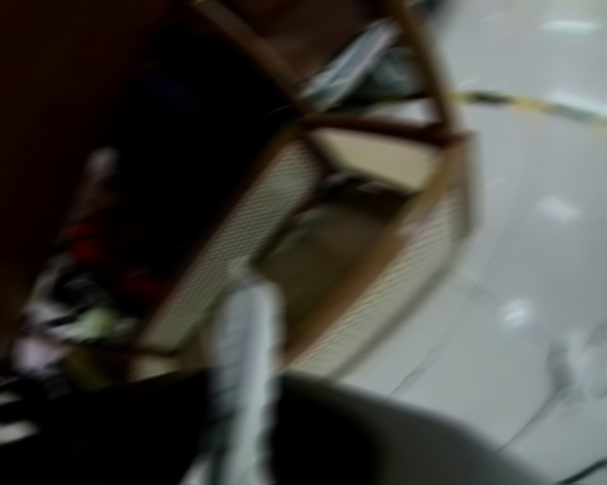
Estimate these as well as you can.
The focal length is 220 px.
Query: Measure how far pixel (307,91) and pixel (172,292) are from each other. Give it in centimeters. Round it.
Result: 51
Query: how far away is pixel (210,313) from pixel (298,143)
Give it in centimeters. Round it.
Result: 47
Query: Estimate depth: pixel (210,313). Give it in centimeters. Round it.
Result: 51
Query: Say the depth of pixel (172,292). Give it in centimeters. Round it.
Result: 43
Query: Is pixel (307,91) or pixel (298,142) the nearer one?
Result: pixel (307,91)
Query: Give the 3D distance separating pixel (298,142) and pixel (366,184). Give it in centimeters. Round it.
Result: 18
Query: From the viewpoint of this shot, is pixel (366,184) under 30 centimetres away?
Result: No.
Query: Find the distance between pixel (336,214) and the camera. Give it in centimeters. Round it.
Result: 50
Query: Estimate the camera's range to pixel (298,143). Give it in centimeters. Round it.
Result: 46
